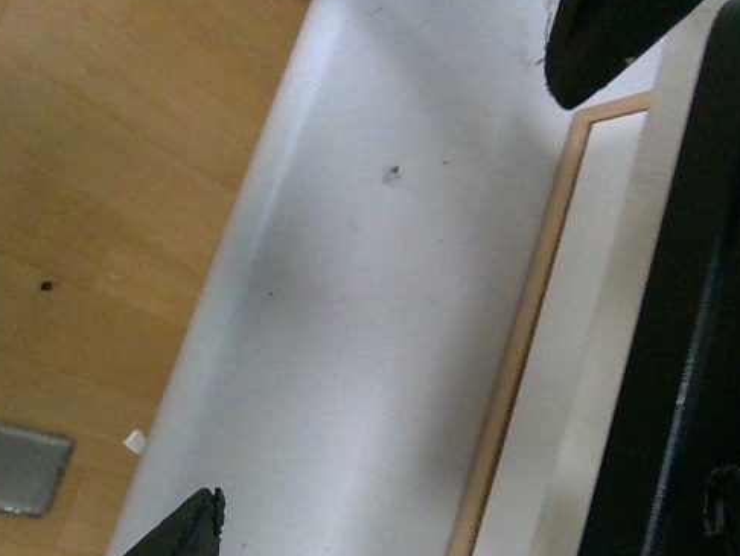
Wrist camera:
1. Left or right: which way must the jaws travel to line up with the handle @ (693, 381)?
right
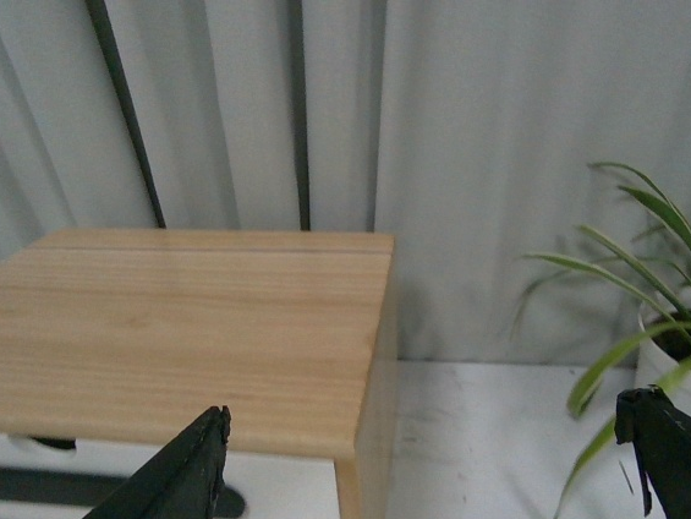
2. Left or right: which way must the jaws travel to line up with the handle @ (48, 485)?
left
